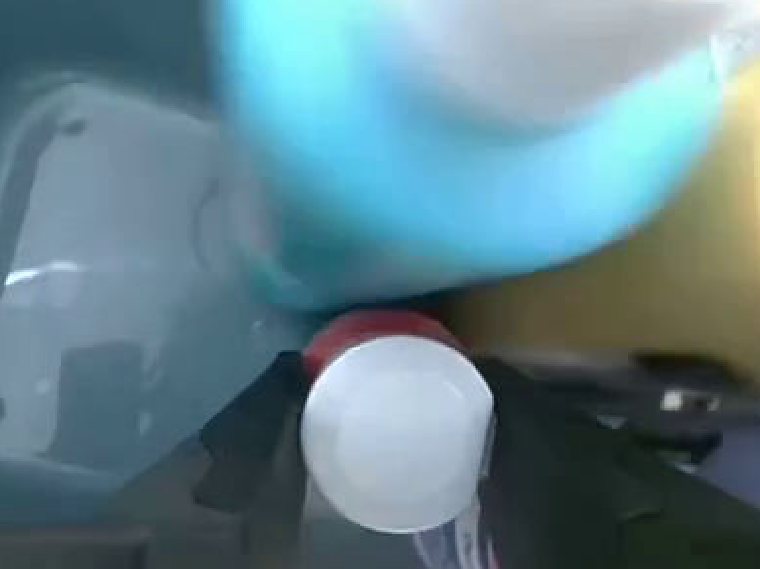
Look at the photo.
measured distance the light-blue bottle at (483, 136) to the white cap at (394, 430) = 1.7 in
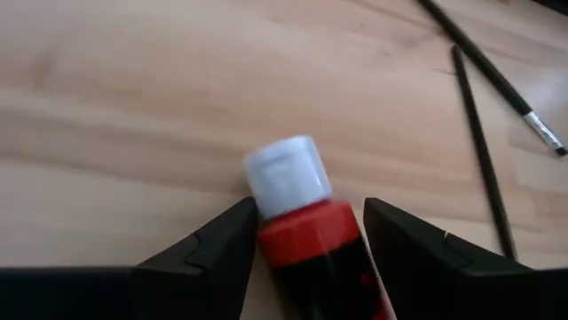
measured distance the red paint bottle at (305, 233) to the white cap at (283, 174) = 0.8 in
